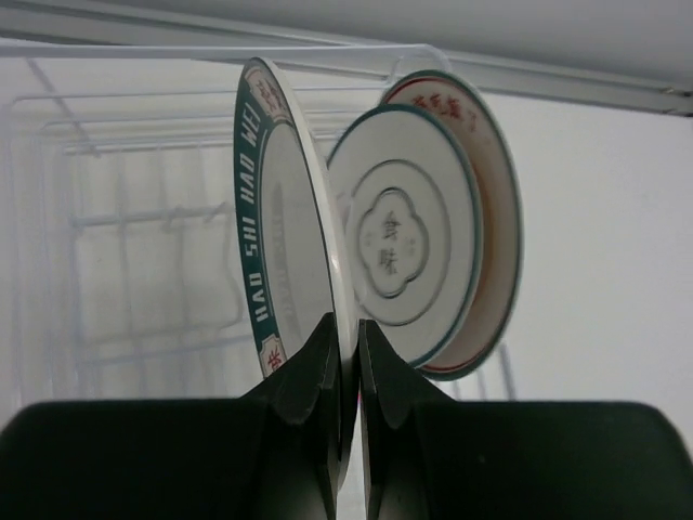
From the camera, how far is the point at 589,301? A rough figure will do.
Roughly 0.44 m
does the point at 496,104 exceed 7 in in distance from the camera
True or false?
True
